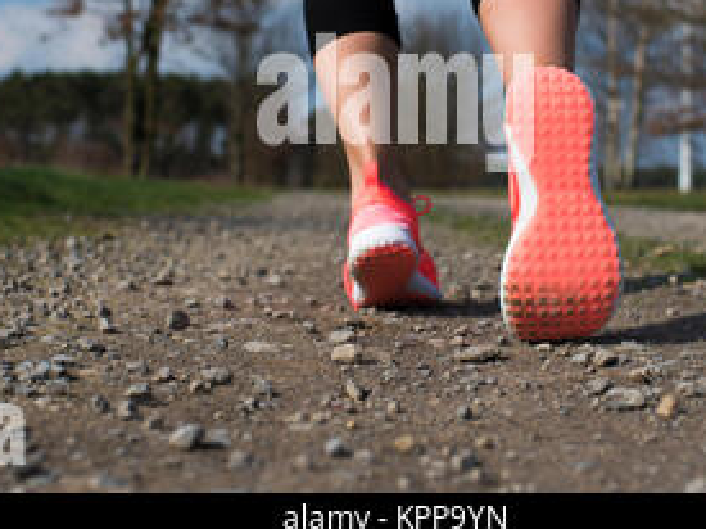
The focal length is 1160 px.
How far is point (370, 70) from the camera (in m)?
1.116
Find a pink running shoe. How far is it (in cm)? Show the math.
Position in the image: (555, 214)
Opposite edges: (548, 68), (563, 337)
Size in the image = sqrt((563 - 548)^2 + (337 - 68)^2) = 269 px
True size: about 25.0 cm
Distance from the camera = focal length * true size / size in the image = 1160 * 25.0 / 269 = 107.8 cm
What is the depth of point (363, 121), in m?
1.117
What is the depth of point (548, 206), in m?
1.069
